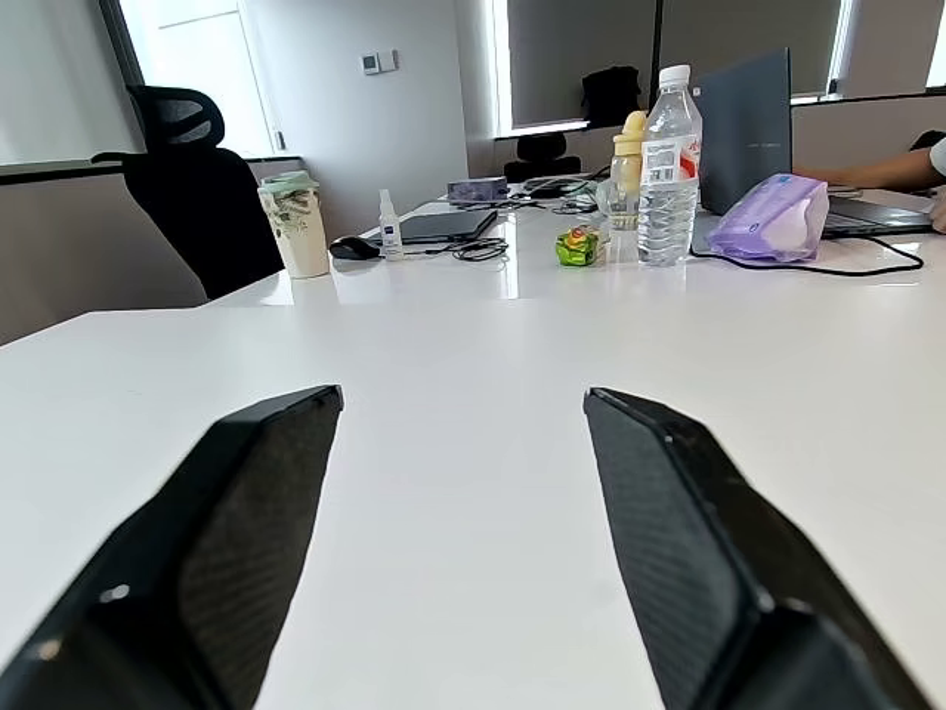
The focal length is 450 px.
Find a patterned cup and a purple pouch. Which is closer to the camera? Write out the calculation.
Patterned cup: at (297, 222), depth ≈ 69.9 cm
Purple pouch: at (764, 221), depth ≈ 53.8 cm
Comparison: 53.8 < 69.9
Closer to the camera: purple pouch
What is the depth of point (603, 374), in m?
0.358
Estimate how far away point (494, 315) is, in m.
0.509
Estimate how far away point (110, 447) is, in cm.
33.7
